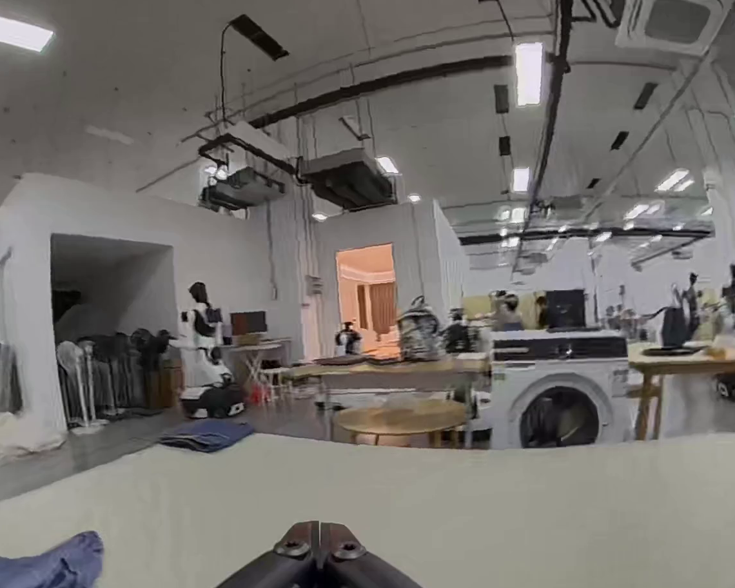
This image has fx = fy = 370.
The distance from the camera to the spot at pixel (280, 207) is 22 ft.
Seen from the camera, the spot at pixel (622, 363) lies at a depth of 4 ft.
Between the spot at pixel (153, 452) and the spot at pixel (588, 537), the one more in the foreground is the spot at pixel (588, 537).
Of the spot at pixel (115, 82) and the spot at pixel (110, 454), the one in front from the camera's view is the spot at pixel (110, 454).
